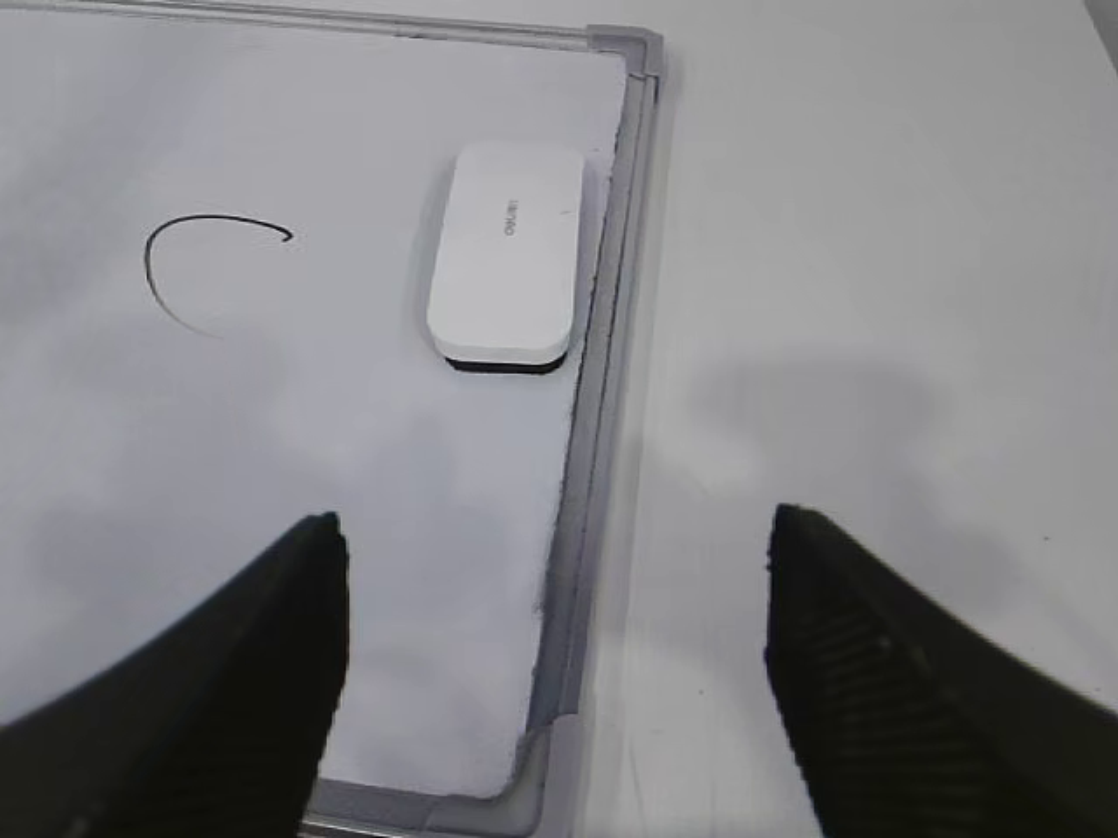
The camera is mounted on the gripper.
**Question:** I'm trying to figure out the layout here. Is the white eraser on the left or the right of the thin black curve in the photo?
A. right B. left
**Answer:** A

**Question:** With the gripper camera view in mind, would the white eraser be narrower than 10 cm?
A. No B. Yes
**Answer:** B

